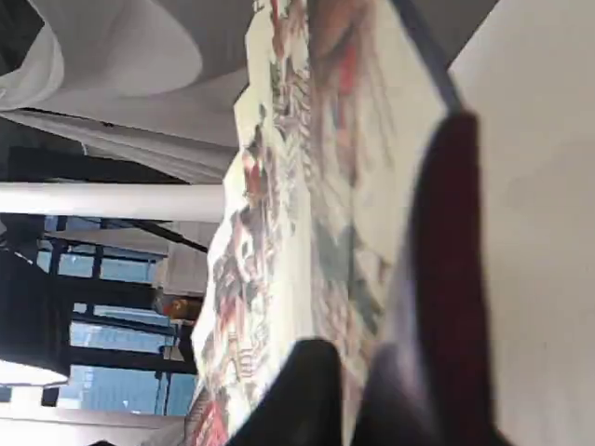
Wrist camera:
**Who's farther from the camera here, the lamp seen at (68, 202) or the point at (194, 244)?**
The point at (194, 244).

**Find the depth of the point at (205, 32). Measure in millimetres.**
2063 millimetres.

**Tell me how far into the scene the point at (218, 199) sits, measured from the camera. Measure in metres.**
0.639 metres.

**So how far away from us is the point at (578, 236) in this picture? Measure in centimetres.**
33.8 centimetres.

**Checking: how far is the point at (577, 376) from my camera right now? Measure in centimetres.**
32.6 centimetres.

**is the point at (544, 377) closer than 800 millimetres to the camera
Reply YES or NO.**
YES.

